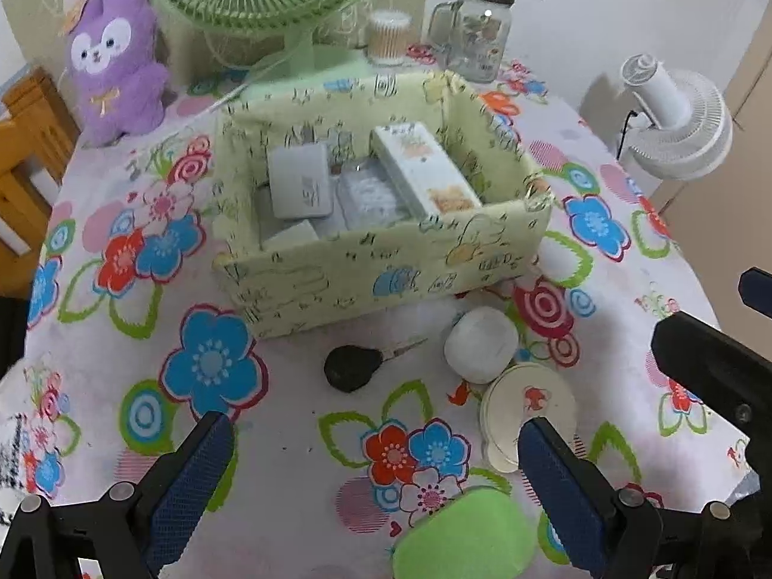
closer one? the yellow fabric storage box at (382, 267) / the grey power bank at (301, 183)
Answer in a sentence.
Answer: Comparing the yellow fabric storage box at (382, 267) and the grey power bank at (301, 183), the smaller distance from the camera belongs to the yellow fabric storage box.
How wide is the white round case at (480, 344) where the fingers would close on it? Answer in a sentence.
Answer: The width across the white round case at (480, 344) works out to 0.047 metres.
distance from the green rounded case at (462, 550) to the yellow fabric storage box at (382, 267)? Answer in a sentence.
Answer: In the real scene, the green rounded case at (462, 550) and the yellow fabric storage box at (382, 267) are separated by 0.183 metres, point to point.
I want to know how far the long white box at (424, 166) is from the grey power bank at (301, 183). Answer in a sentence.
Answer: The long white box at (424, 166) and the grey power bank at (301, 183) are 0.092 metres apart.
